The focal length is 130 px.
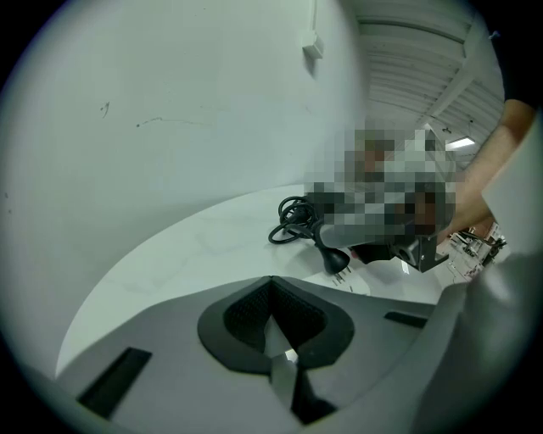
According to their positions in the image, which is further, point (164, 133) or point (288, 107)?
point (288, 107)

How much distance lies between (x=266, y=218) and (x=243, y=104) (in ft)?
0.917

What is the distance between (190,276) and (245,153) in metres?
0.307

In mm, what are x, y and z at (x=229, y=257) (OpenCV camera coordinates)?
(-58, 61, 175)

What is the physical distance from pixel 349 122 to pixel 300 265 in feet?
4.114

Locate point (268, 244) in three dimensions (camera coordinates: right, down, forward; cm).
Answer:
(-0.2, 4.8, 20.7)

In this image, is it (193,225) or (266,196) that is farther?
(266,196)

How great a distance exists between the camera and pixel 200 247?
182 mm

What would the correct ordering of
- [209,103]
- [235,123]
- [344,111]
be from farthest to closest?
[344,111], [235,123], [209,103]

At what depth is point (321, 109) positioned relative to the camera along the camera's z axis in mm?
488

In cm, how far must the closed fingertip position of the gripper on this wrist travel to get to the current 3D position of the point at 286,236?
11.7

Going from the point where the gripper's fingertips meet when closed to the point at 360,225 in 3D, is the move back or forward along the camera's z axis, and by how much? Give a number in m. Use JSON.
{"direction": "back", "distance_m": 0.024}

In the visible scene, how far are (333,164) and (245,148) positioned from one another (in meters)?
0.835

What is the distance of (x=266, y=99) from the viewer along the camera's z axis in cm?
28.1

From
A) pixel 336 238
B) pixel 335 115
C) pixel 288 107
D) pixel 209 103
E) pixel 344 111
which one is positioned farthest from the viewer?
pixel 344 111

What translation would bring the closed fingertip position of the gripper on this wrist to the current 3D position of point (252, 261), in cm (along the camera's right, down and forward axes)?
(-3.2, 1.2, 6.4)

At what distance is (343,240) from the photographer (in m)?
0.098

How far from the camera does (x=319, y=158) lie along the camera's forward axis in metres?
0.674

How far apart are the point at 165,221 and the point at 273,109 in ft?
1.342

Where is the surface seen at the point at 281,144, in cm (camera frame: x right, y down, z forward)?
(3.9, -24.2, 40.4)

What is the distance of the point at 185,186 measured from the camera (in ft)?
0.795

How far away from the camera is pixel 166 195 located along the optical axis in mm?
217

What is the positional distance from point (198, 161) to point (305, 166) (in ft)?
1.636

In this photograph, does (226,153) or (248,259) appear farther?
(226,153)

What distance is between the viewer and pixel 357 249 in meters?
0.126

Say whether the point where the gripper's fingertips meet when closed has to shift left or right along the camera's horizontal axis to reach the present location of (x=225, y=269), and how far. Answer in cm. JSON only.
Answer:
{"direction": "left", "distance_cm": 6.7}

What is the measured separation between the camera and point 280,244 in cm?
20.8
